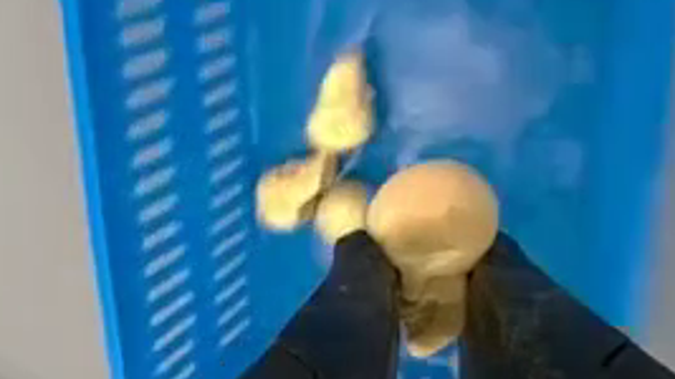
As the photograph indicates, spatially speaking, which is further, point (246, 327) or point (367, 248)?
point (246, 327)

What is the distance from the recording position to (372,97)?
0.207m

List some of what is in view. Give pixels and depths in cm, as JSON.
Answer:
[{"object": "blue basket", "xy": [160, 135], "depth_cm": 19.4}, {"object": "small cream skull", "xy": [431, 228], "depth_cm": 9.8}]

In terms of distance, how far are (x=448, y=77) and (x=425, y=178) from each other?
0.337 ft

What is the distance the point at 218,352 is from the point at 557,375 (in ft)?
0.553

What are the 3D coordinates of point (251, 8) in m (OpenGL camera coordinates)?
(-0.022, 0.046, -0.207)

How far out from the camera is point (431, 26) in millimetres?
195

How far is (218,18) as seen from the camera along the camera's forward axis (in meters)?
0.199

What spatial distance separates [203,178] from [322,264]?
42mm

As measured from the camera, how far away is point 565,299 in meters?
0.086

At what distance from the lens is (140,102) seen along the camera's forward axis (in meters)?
0.187

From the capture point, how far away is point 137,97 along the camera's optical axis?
18.6 centimetres

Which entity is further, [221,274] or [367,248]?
[221,274]

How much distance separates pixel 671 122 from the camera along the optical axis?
0.187 m

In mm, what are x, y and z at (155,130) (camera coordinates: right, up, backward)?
(-43, 14, -193)

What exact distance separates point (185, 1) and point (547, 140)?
92 mm

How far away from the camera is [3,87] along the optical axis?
0.839ft

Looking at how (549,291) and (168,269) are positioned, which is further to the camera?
(168,269)
